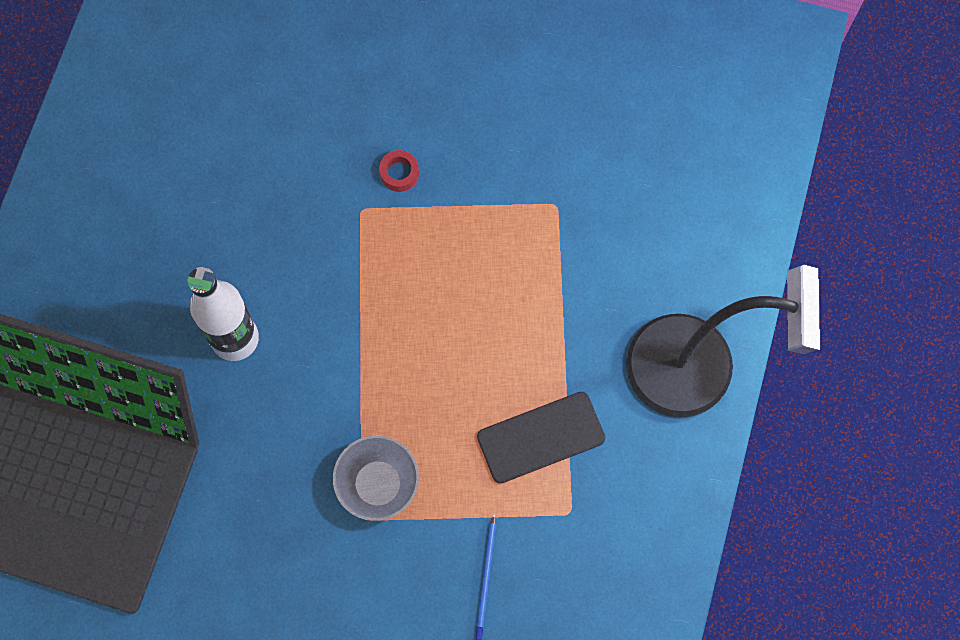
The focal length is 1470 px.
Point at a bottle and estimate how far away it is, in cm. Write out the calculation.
Position in the image: (222, 316)
Opposite edges: (198, 325), (242, 301)
Apparent span = √((242 − 198)² + (325 − 301)²) = 50 px
Actual span ≈ 5.7 cm
Depth = focal length × actual span / apparent span = 1470 × 5.7 / 50 = 167.6 cm
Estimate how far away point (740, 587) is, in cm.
247.9
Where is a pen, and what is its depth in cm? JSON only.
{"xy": [485, 579], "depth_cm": 173.6}
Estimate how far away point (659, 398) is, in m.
1.790
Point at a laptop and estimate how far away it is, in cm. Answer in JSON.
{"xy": [88, 463], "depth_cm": 177.0}
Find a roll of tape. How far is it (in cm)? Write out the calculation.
Position in the image: (394, 159)
Opposite edges: (399, 150), (399, 191)
Apparent span = 191 − 150 = 41 px
Actual span ≈ 5.5 cm
Depth = focal length × actual span / apparent span = 1470 × 5.5 / 41 = 197.2 cm
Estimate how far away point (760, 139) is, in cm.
190.7
